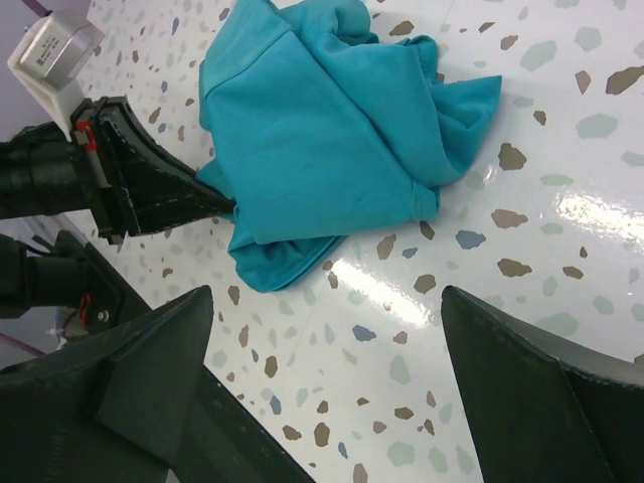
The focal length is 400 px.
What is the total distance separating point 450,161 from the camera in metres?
0.242

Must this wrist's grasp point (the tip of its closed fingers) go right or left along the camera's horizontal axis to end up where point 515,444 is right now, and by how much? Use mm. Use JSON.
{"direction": "right", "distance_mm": 44}

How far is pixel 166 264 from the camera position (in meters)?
0.436

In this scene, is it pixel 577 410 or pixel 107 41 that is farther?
pixel 107 41

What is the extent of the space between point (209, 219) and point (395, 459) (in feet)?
0.900

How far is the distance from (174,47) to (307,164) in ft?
1.081

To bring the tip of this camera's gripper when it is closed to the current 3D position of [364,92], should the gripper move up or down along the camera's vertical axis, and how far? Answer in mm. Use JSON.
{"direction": "up", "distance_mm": 102}

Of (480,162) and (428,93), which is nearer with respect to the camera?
(428,93)

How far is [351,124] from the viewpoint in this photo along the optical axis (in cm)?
22.6

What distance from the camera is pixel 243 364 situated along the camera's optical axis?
1.180 ft

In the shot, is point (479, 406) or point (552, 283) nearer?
point (479, 406)

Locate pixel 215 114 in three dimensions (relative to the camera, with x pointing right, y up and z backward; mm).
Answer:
(-73, 86, -253)

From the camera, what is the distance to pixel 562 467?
74mm

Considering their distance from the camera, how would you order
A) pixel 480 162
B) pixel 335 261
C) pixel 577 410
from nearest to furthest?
pixel 577 410 < pixel 480 162 < pixel 335 261

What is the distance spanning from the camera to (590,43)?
227mm

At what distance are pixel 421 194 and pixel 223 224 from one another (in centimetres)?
21.8

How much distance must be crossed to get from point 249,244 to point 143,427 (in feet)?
0.757

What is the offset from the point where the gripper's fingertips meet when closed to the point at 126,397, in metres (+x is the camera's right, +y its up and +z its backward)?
(-0.043, -0.015, 0.064)

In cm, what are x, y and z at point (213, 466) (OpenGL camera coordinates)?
(-10.8, -20.2, -36.3)

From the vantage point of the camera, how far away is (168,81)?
1.521 ft

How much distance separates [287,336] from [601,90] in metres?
0.275

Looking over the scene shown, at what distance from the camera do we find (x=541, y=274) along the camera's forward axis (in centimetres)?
23.2

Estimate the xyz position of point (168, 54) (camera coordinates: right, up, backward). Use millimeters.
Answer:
(-193, 230, -468)

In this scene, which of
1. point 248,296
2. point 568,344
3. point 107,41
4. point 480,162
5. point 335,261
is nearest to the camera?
point 568,344

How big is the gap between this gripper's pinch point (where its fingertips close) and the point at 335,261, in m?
0.164

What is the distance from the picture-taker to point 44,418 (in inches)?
2.41

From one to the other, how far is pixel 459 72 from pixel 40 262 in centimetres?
49.4
